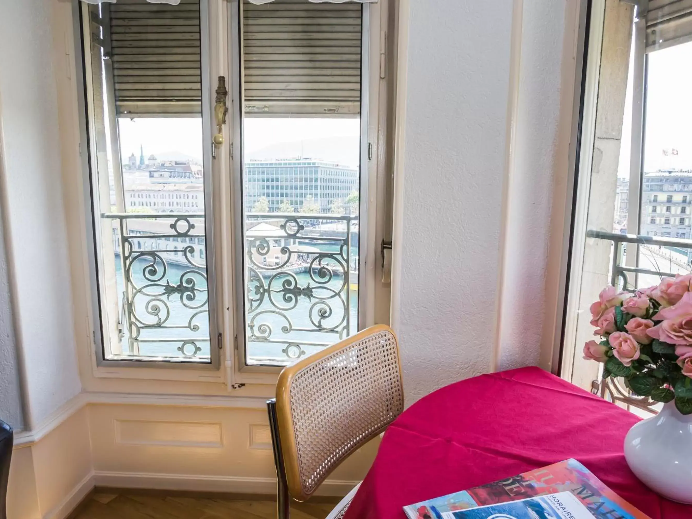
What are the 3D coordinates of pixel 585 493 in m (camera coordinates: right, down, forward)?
(0.43, 0.42, 0.75)

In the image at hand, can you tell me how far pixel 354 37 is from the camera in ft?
5.49

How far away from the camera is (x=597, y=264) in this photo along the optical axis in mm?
1306

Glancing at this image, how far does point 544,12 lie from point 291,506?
2.10m

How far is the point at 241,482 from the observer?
1.94 m

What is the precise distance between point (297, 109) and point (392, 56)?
43 cm

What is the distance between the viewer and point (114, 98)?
70.8 inches

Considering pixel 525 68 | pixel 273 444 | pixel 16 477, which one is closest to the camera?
pixel 273 444

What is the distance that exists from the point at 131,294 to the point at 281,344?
700 mm

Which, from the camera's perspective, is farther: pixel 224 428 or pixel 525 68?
pixel 224 428

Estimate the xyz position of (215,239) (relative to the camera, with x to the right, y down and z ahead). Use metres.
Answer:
(-0.55, -0.09, 1.82)

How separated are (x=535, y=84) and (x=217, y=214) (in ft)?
4.21

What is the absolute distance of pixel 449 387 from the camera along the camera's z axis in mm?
1196

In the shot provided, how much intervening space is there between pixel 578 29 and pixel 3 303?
6.97 ft

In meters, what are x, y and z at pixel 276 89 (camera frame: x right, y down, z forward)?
(-0.28, -0.69, 1.73)

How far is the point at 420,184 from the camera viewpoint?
53.5 inches

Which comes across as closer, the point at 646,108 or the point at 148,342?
the point at 646,108

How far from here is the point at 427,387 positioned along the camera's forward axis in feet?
4.72

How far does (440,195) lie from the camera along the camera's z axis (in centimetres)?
135

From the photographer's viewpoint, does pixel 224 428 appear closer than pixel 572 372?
No

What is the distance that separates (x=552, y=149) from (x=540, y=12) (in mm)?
408

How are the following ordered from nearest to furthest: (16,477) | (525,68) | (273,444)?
1. (273,444)
2. (525,68)
3. (16,477)

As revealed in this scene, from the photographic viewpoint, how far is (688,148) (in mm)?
1004
